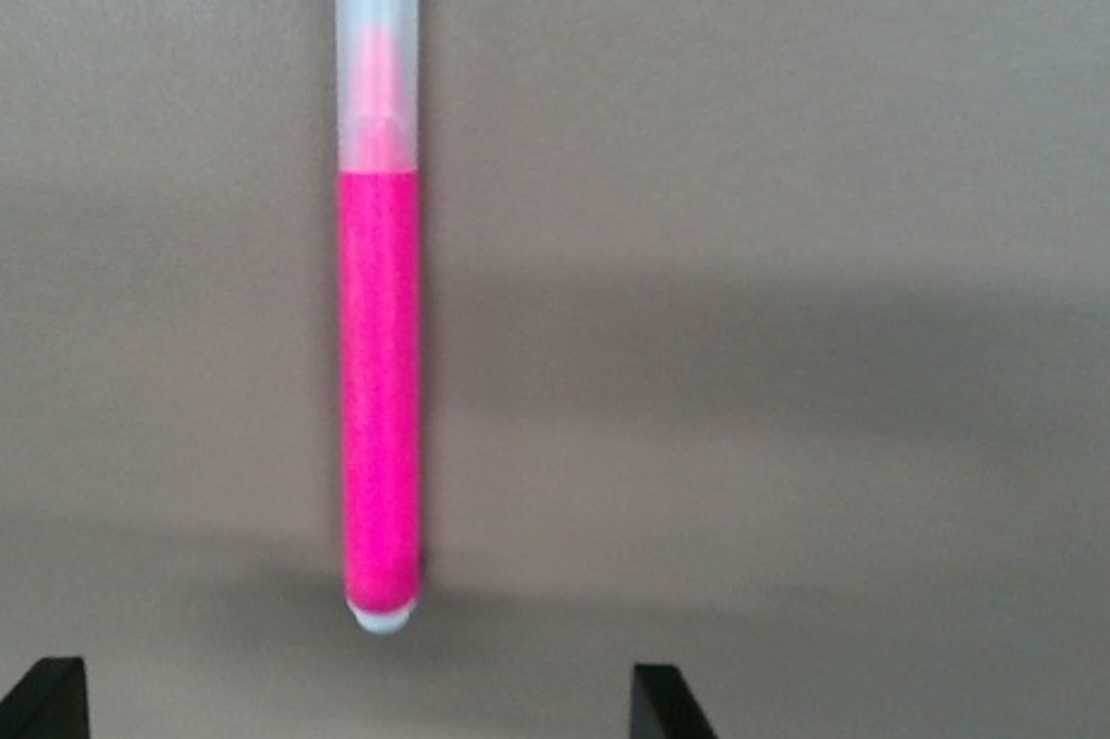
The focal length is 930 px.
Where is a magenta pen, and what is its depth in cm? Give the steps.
Location: (381, 400)
Edges: (338, 303), (419, 303)
Span in the image = 419 - 338 = 81 px
Actual span ≈ 1.5 cm
Distance = focal length * actual span / span in the image = 930 * 1.5 / 81 = 17.2 cm
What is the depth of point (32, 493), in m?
0.20
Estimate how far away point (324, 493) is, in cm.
19.5
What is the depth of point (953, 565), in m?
0.19
